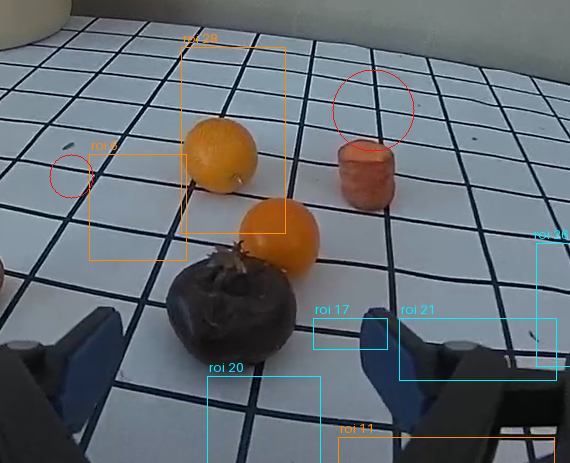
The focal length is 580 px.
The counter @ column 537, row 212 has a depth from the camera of 11.6 in.
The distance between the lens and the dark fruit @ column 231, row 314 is 7.3 in.
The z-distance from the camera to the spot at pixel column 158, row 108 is 13.5 in.
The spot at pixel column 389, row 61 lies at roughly 17.6 in from the camera.
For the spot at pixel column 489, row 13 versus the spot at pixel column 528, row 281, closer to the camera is the spot at pixel column 528, row 281.
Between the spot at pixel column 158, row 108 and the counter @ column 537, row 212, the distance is 8.8 in.
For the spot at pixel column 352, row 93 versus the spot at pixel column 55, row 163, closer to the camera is the spot at pixel column 55, row 163.
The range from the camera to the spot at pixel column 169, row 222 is 10.0 in.
